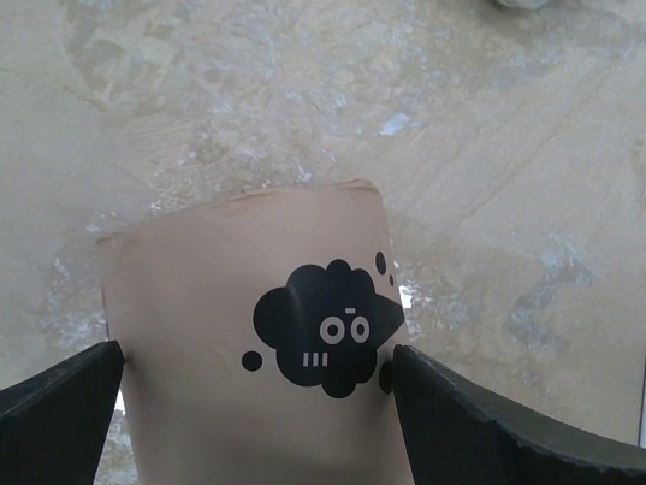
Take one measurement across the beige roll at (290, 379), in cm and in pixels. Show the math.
Real span ≈ 8.5 cm
Edges: (126, 408), (383, 363)
Span in pixels = √((383 - 126)² + (408 - 363)²) = 261 px
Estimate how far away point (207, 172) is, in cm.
23.1
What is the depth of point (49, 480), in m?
0.100
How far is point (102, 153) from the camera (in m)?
0.230
